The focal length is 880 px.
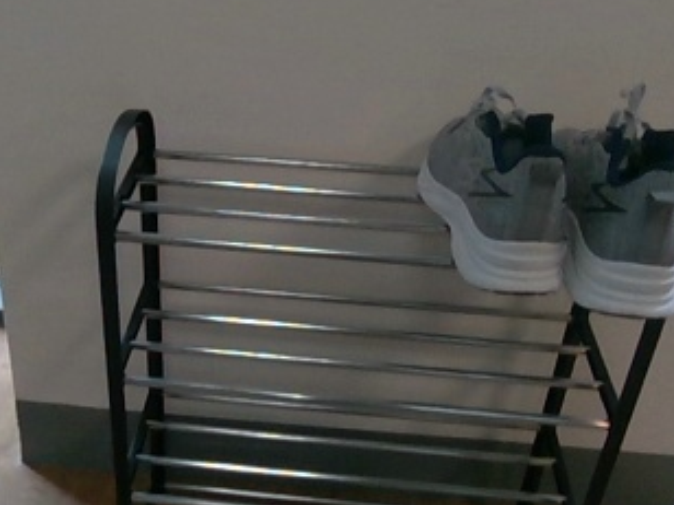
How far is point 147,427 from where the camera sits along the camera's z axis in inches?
38.71

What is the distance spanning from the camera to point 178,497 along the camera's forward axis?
1010 millimetres

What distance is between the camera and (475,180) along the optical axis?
2.250 ft

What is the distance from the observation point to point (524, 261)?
67.4cm

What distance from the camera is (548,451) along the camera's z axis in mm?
1048

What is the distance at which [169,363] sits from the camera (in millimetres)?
1034

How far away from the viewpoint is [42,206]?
2.963ft

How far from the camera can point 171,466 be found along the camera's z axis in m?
1.055
